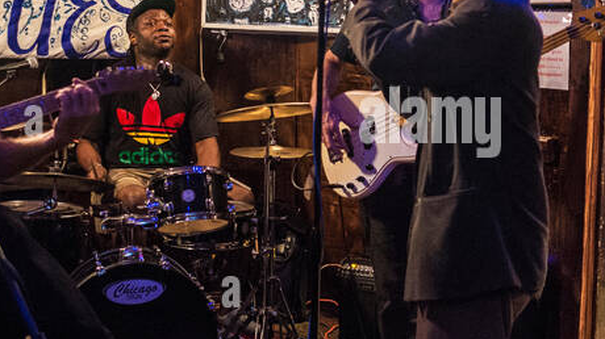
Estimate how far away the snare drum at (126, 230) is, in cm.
474.6
